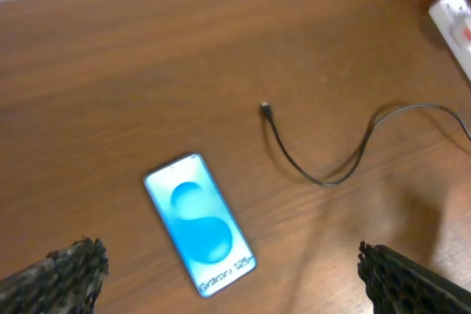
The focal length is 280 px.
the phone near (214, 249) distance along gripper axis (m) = 0.18
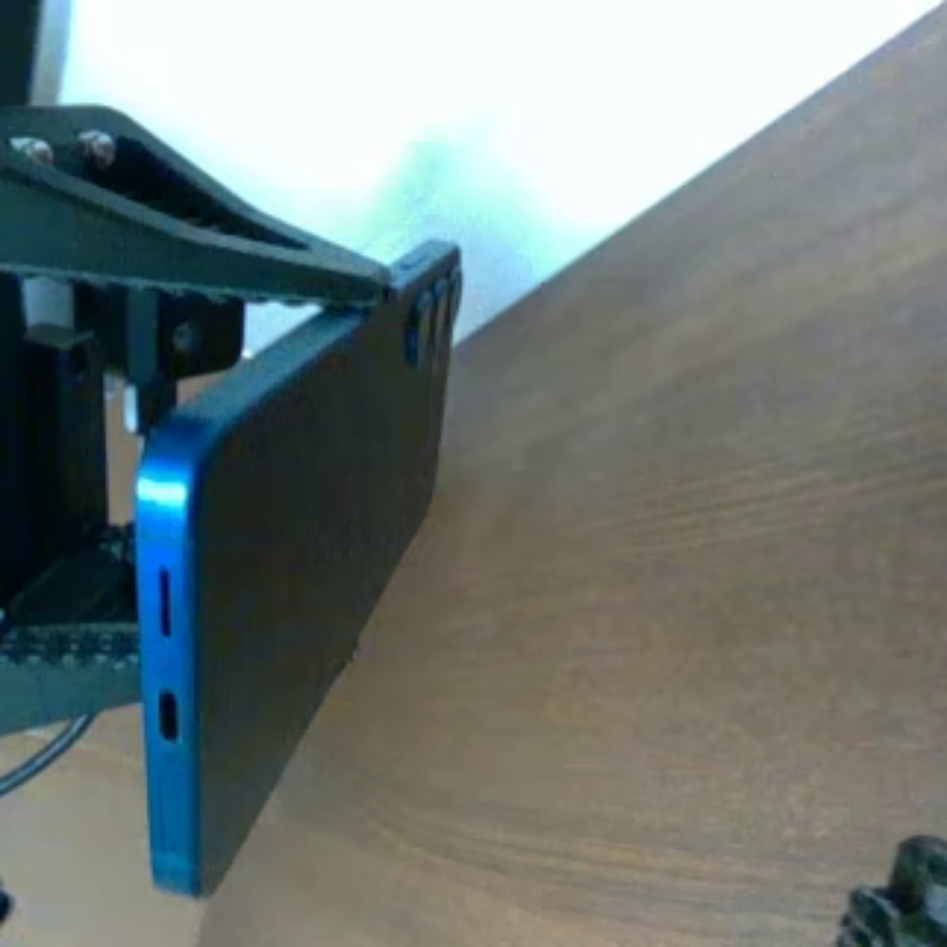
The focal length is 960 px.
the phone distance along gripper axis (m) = 0.06
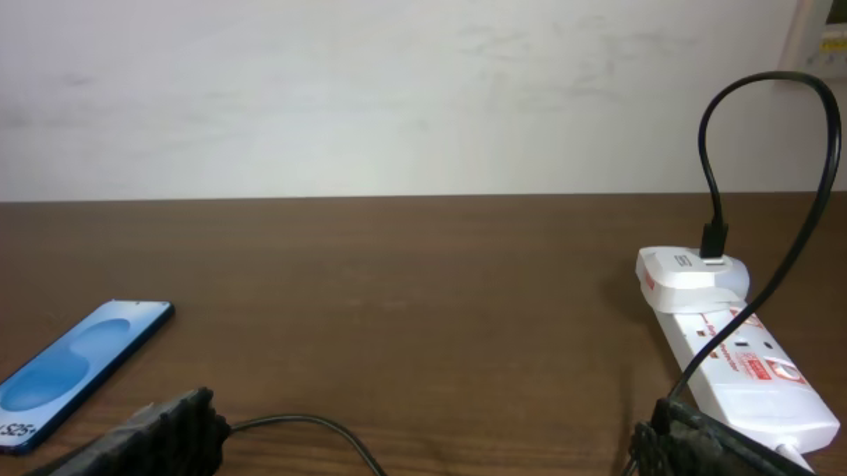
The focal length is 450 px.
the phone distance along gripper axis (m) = 0.18
